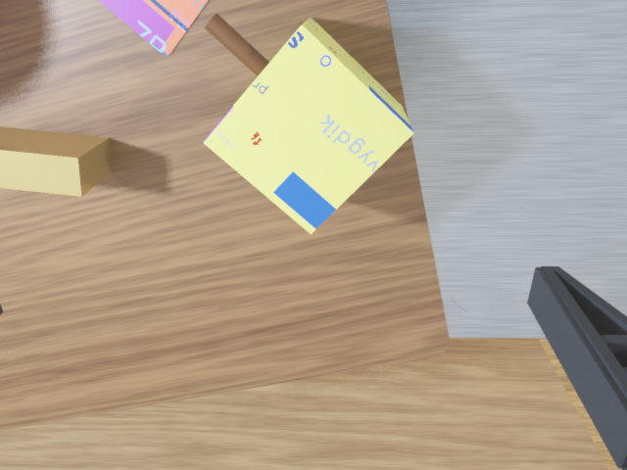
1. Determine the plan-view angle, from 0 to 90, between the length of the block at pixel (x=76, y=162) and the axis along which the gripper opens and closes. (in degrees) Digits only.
6
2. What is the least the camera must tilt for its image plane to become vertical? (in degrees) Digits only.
65
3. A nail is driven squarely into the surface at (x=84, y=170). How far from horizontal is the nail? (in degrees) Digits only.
0
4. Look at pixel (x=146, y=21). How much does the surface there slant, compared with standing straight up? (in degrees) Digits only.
90
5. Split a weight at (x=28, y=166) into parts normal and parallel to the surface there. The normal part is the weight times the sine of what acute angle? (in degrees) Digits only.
90
